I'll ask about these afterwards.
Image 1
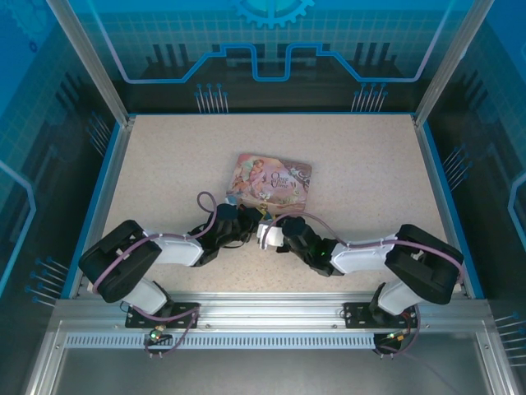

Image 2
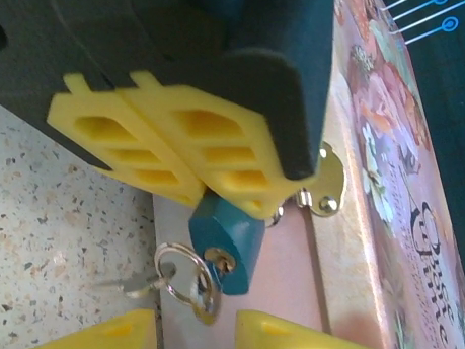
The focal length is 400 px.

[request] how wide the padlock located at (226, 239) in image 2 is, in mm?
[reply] 19 millimetres
